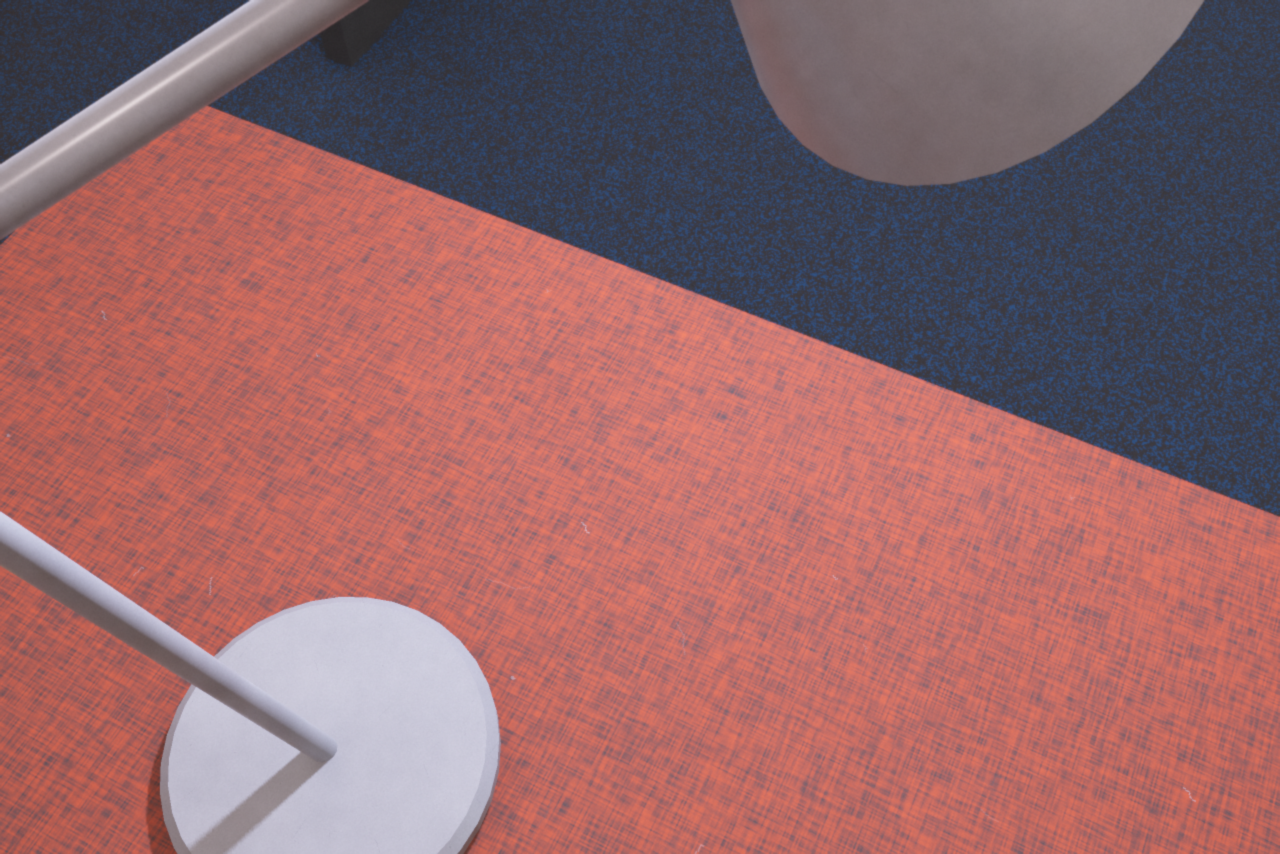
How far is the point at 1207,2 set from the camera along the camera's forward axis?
196.0 centimetres

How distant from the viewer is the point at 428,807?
536mm

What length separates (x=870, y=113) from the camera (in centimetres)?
30.0

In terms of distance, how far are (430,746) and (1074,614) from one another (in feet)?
1.006

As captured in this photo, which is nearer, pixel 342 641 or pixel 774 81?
pixel 774 81

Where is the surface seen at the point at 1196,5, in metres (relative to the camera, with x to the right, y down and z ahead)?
(0.118, -0.090, 0.270)

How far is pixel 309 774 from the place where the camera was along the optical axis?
54.4 centimetres

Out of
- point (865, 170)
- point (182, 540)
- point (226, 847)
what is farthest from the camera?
point (182, 540)

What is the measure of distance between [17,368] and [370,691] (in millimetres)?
285

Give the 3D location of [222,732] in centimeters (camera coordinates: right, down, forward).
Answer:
(-18.2, 13.3, 55.4)

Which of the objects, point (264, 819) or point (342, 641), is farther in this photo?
point (342, 641)

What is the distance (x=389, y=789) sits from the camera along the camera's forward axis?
54.0cm

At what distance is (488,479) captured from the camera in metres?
0.643

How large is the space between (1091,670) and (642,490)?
0.752 feet

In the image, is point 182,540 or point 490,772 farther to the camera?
point 182,540

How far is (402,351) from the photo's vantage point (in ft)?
2.251

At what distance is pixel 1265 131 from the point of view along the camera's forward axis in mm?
1811

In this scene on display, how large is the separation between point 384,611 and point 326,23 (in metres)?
0.373

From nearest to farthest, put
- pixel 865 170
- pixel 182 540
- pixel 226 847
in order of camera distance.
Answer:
1. pixel 865 170
2. pixel 226 847
3. pixel 182 540

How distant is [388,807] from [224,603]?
0.139 m

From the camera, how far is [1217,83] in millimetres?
1864

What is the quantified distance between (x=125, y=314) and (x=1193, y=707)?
582 mm

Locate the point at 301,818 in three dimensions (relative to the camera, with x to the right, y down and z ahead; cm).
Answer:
(-14.3, 16.5, 53.4)
